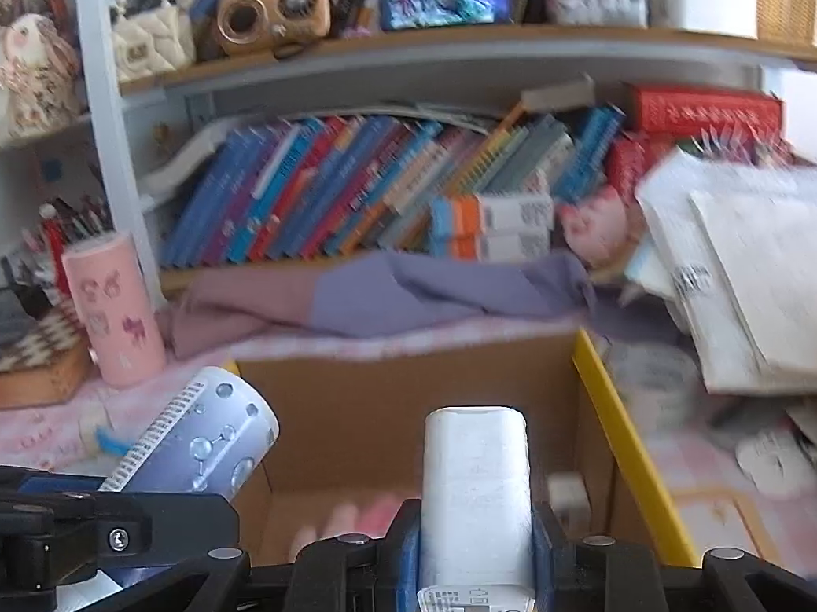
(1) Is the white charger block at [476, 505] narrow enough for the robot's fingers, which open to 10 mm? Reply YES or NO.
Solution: NO.
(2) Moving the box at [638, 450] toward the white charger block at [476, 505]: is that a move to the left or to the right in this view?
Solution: Left.
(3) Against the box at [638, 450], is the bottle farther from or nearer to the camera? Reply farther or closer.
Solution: Closer.
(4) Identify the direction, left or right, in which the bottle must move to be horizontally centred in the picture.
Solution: Right.
